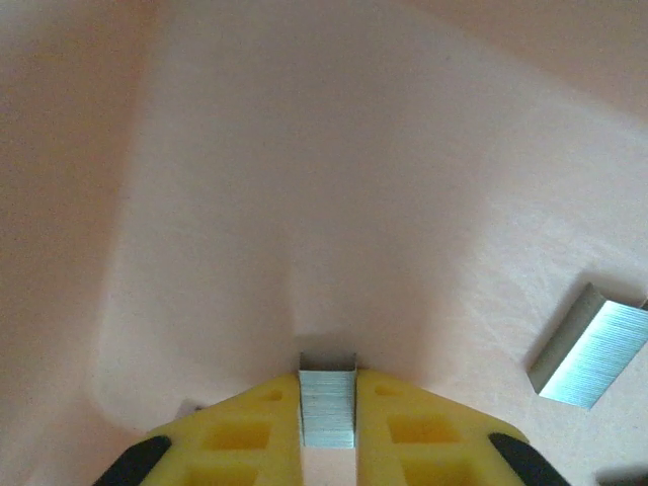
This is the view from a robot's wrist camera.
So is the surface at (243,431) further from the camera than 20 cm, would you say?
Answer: No
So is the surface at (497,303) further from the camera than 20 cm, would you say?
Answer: No
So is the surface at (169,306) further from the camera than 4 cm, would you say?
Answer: Yes
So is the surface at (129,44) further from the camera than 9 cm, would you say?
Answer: No
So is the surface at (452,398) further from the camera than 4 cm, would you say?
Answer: Yes
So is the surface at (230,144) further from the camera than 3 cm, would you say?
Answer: Yes
